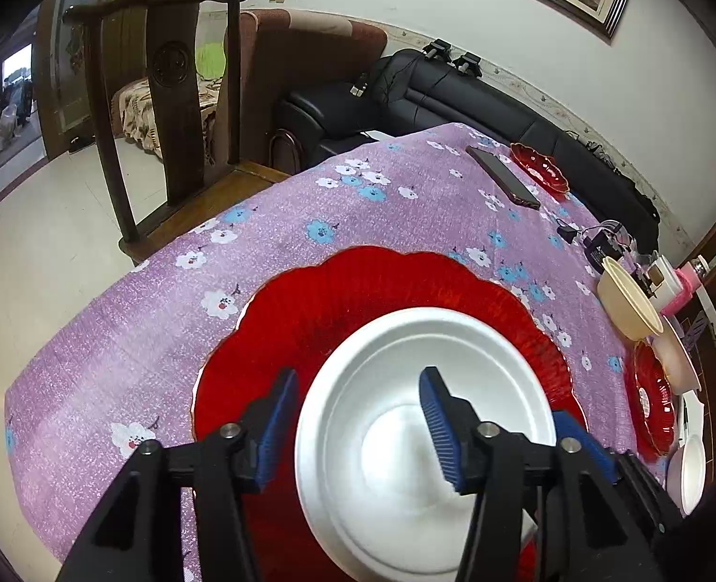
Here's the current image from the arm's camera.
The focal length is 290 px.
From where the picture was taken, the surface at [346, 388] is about 4.5 inches away.
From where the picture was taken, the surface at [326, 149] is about 42.1 inches away.
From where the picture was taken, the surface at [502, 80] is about 44.5 inches away.
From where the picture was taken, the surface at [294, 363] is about 4.8 inches away.
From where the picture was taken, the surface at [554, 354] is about 5.9 inches away.
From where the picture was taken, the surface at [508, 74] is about 42.9 inches away.
